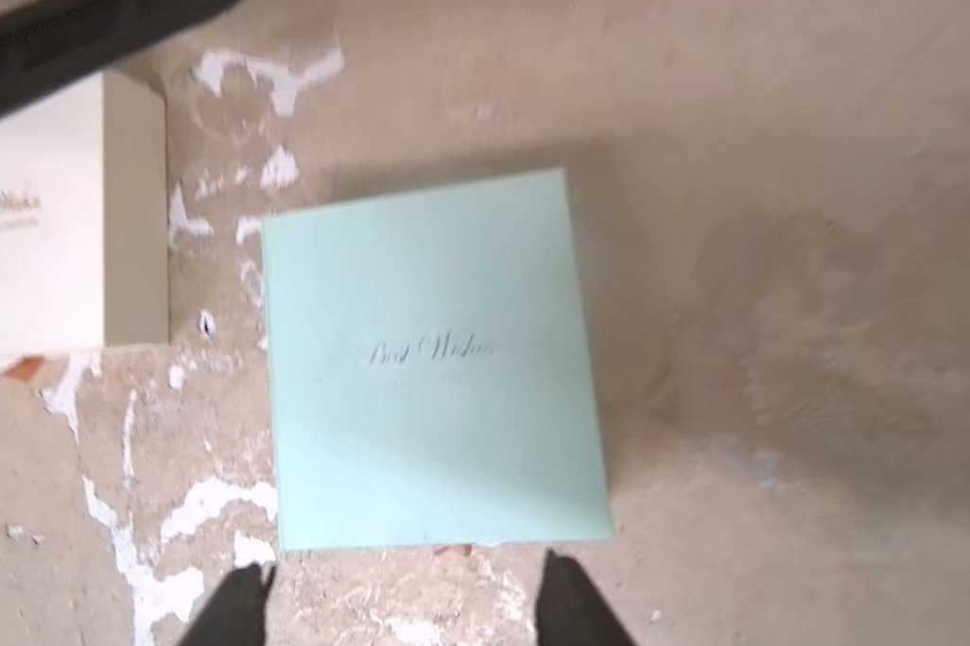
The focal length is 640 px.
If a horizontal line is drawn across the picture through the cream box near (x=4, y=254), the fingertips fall below it.
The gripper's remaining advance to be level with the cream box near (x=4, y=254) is 5.1 in.
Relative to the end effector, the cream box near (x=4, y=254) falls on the left.
